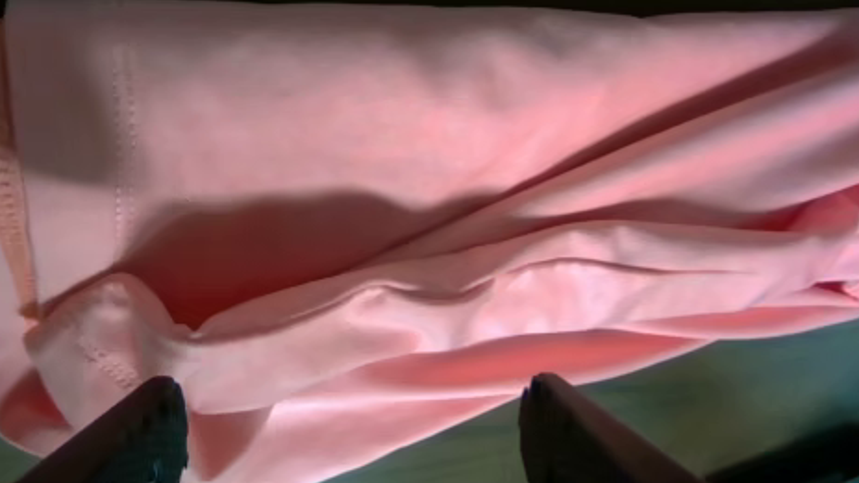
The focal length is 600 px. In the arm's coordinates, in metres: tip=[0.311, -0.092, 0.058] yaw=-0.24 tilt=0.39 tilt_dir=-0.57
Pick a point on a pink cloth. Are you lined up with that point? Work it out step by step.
Pink cloth: at (347, 211)
Where the gripper would land: (269, 228)
Gap right in the picture ≈ 0.019 m
Gap up in the picture ≈ -0.001 m
Picture right, in the arm's axes = (cos(yaw), sin(yaw)) = (cos(-0.24), sin(-0.24)) = (0.971, -0.238)
Picture up, in the arm's axes = (-sin(yaw), cos(yaw)) = (0.238, 0.971)
Move = gap right × picture right + gap up × picture up = 0.019 × (0.971, -0.238) + (-0.001) × (0.238, 0.971) = (0.018, -0.005) m
Target = tip + move = (0.311, -0.092) + (0.018, -0.005) = (0.329, -0.097) m
Length of the move = √(0.018² + (-0.005)²) = 0.019 m
Lined up (within 0.02 m)? 0.019 < 0.02, so yes
